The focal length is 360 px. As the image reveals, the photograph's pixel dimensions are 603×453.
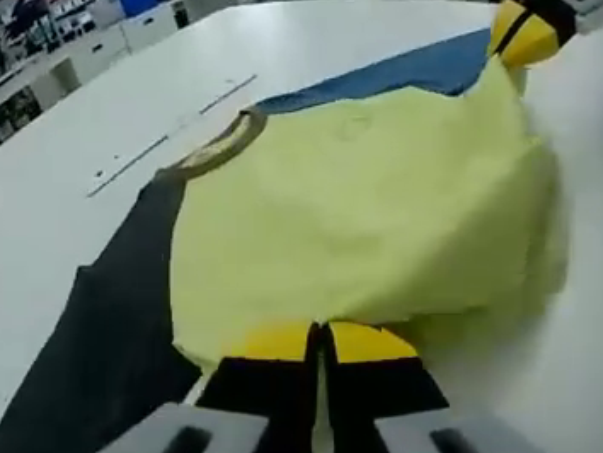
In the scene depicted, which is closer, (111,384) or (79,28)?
(111,384)

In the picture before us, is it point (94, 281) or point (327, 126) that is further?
point (327, 126)

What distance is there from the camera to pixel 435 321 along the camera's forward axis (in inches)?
7.25

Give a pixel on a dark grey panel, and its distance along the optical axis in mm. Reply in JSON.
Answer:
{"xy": [87, 368], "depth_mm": 204}

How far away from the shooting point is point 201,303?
0.719 ft

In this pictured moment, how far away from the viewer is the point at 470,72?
13.85 inches

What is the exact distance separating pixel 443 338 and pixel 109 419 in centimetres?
20.2

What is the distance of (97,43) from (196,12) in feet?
3.27

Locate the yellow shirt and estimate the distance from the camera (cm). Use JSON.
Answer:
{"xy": [358, 212], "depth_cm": 23.8}

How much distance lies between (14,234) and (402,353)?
0.47 m

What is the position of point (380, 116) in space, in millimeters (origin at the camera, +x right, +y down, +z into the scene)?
(73, -101, 316)

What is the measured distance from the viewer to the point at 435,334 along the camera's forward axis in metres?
0.18

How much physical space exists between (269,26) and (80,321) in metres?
0.69

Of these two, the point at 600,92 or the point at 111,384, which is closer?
the point at 111,384

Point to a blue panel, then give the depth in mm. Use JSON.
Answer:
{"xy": [392, 74], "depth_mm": 391}

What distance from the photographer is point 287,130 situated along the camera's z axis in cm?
34.2

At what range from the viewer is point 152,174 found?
0.36 meters

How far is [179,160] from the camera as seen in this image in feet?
1.19

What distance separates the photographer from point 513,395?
14.2 cm

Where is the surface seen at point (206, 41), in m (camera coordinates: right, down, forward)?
(-0.222, -0.413, 0.722)
